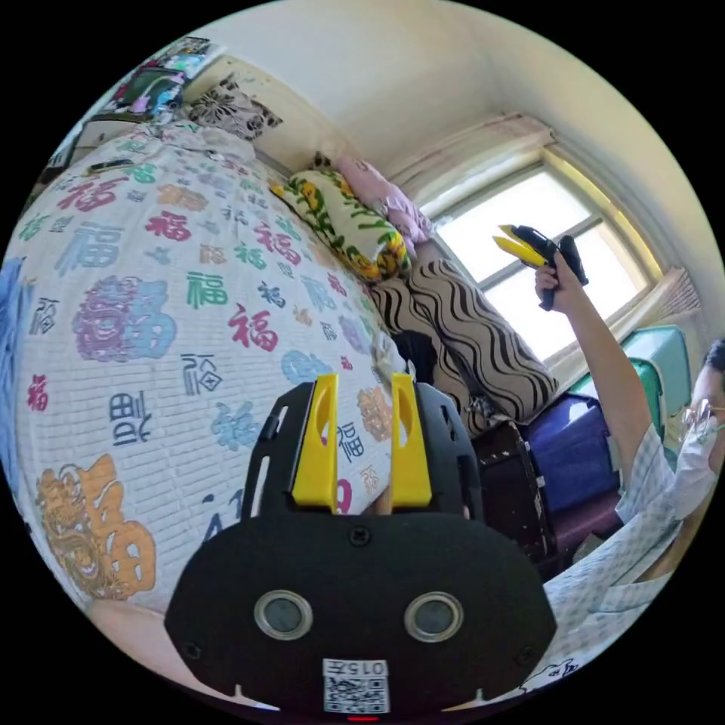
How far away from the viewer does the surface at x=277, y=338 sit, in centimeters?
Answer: I'd say 48.7cm.
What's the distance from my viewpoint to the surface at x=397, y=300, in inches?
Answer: The depth is 49.7in.
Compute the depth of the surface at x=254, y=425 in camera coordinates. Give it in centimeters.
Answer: The camera is 34.2cm from the surface at x=254, y=425.
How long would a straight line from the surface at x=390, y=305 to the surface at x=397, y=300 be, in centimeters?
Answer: Roughly 5.2cm in a straight line.
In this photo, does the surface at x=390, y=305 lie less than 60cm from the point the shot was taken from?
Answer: no
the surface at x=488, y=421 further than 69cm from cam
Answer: yes
